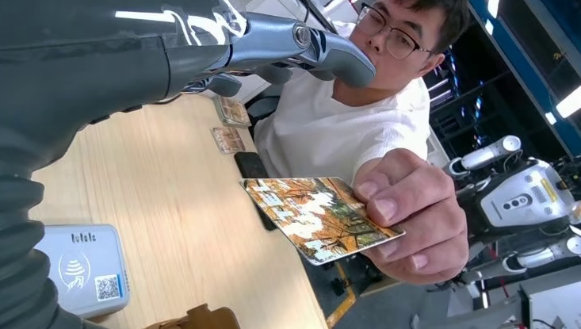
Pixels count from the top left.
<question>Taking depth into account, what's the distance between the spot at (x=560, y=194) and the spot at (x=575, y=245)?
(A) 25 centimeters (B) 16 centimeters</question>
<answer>(A) 25 centimeters</answer>
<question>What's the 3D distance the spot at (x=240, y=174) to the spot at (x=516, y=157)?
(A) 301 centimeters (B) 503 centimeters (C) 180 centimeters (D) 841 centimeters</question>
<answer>(C) 180 centimeters</answer>
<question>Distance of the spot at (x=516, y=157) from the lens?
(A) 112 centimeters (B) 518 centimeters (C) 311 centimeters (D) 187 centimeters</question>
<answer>(D) 187 centimeters</answer>
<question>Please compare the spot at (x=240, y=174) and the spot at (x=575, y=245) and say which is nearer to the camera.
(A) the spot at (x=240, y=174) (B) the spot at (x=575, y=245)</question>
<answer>(A) the spot at (x=240, y=174)</answer>
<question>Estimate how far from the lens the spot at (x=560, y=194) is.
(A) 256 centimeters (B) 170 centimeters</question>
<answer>(B) 170 centimeters</answer>
